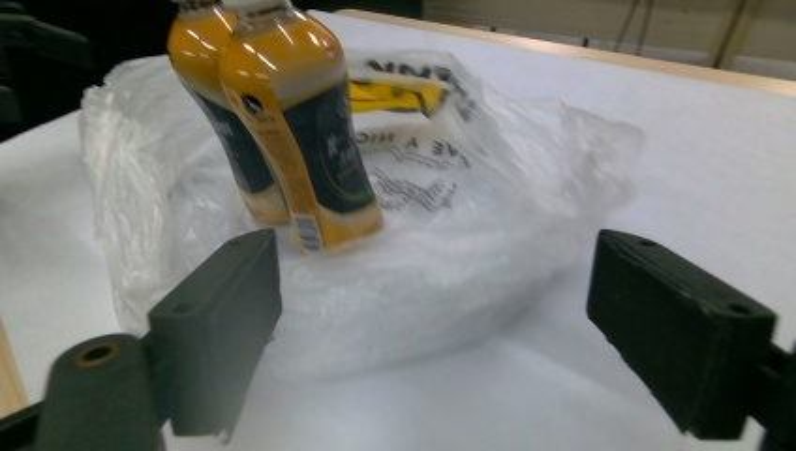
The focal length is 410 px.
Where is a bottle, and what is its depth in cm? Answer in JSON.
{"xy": [282, 70], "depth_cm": 17.1}
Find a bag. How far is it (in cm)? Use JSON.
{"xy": [423, 286], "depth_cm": 23.6}
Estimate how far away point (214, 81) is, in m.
0.206
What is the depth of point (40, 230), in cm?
33.7
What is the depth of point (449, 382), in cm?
19.6
